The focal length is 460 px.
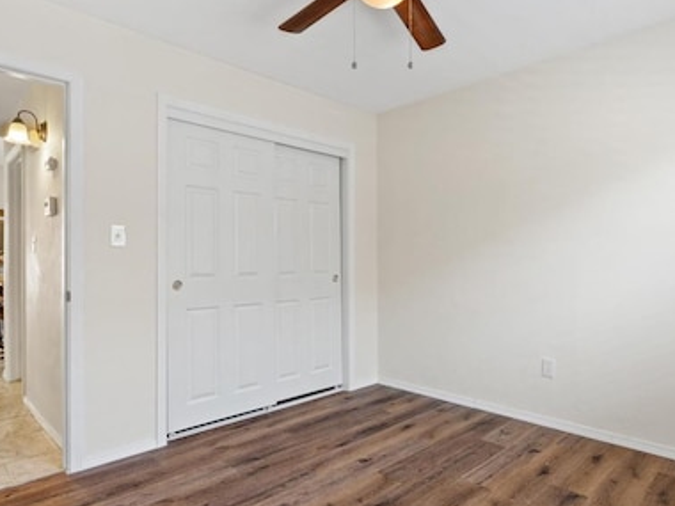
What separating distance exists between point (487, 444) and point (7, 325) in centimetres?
432

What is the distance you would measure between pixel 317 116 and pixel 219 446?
8.07ft

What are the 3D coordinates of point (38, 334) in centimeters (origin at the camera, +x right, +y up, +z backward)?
(-206, -58, -343)

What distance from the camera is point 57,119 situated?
2989 millimetres

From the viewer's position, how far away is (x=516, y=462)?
2.39m

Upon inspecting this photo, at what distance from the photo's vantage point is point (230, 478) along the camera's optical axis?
2.36 meters

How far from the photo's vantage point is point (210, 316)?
314 centimetres

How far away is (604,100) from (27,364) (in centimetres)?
445

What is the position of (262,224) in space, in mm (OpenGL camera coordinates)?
(-526, 201, -3406)

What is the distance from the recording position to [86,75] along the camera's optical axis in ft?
8.60

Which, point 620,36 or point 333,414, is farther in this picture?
point 333,414

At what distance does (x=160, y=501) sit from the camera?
85.1 inches

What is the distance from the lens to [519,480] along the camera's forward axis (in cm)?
219

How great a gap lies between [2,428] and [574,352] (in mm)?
3756

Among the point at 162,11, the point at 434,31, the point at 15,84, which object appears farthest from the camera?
the point at 15,84

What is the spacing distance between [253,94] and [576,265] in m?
2.45

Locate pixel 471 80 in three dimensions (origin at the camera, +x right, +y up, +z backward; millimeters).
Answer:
(995, 1256, -3285)

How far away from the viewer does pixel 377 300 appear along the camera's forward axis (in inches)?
160

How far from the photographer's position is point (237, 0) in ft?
7.93

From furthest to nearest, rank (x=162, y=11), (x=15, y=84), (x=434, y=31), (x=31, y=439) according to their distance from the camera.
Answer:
1. (x=15, y=84)
2. (x=31, y=439)
3. (x=162, y=11)
4. (x=434, y=31)

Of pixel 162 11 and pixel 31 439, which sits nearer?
pixel 162 11

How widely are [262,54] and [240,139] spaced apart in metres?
0.59
